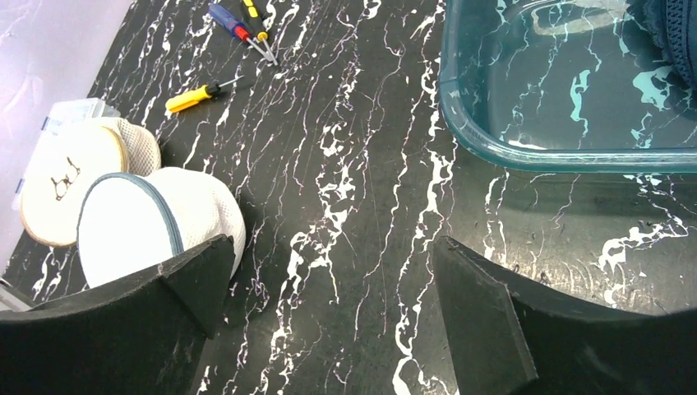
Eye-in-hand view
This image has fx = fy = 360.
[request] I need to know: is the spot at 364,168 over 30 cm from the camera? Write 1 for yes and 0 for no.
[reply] 1
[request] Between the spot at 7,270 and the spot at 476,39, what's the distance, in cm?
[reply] That's roughly 81.9 cm.
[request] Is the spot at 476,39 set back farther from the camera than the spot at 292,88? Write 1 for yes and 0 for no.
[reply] 0
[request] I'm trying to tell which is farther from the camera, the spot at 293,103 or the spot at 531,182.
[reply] The spot at 293,103 is further away.
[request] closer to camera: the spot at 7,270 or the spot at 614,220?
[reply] The spot at 614,220 is nearer.
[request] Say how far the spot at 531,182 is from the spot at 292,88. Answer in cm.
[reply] I get 31.1 cm.
